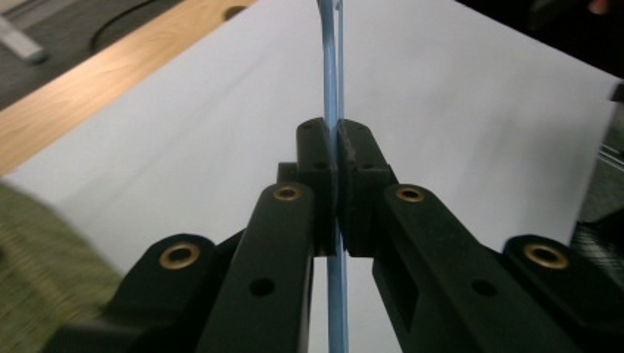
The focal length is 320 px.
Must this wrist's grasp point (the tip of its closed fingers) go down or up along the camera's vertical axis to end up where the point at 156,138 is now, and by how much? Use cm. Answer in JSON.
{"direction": "up", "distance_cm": 3.7}

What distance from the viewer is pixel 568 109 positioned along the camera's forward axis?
16.93 inches

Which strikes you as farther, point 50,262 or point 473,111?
point 473,111

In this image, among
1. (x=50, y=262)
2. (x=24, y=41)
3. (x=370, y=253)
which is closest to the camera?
(x=370, y=253)

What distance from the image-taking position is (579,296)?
0.054 m

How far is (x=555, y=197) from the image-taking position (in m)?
0.364

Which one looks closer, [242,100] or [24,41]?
[242,100]

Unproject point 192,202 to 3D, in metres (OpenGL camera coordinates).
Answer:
(-0.120, -0.025, -0.320)

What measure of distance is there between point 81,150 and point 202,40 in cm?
20.3

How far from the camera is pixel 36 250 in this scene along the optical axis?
0.191m

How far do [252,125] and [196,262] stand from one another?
0.321 metres

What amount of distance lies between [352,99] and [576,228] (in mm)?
307

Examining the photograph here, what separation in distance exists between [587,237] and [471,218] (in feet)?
0.526

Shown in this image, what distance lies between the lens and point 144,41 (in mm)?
438

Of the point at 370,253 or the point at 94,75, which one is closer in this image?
the point at 370,253

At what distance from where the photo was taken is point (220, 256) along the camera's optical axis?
0.066m

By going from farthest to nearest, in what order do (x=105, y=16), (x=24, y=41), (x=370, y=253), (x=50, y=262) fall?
(x=105, y=16) > (x=24, y=41) > (x=50, y=262) > (x=370, y=253)

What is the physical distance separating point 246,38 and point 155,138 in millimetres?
187

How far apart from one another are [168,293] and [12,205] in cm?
26.0

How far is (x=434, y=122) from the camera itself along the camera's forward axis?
1.300 ft

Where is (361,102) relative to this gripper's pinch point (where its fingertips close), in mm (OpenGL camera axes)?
(57, 89, -292)

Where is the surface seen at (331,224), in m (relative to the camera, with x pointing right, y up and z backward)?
(0.006, -0.014, -0.093)

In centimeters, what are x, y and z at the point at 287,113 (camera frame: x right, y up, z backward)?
(-2.9, 7.5, -38.2)

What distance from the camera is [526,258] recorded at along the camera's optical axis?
0.204 feet

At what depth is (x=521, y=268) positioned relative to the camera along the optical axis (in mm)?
61

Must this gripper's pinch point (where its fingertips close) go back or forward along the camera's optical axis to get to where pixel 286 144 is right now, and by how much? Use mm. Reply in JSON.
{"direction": "forward", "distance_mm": 254}

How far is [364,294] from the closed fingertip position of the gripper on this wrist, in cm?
22.2
